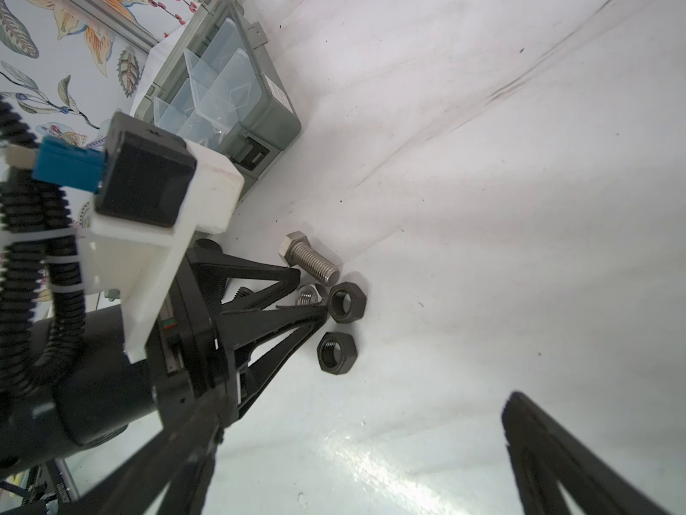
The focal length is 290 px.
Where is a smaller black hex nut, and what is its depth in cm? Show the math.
Pixel: (335, 349)
Edge pixels: (317, 353), (357, 353)
Apparent size = 357 - 317 = 40 px
Real size ~ 2.7 cm
Distance = focal length * real size / apparent size = 290 * 2.7 / 40 = 19.6 cm
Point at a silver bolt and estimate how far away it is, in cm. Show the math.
Pixel: (295, 252)
Edge pixels: (284, 237), (331, 285)
Apparent size = sqrt((331 - 284)**2 + (285 - 237)**2) = 67 px
Real size ~ 5.1 cm
Distance = focal length * real size / apparent size = 290 * 5.1 / 67 = 22.1 cm
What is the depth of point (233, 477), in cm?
23.0
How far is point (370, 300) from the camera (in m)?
0.195
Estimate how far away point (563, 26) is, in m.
0.164
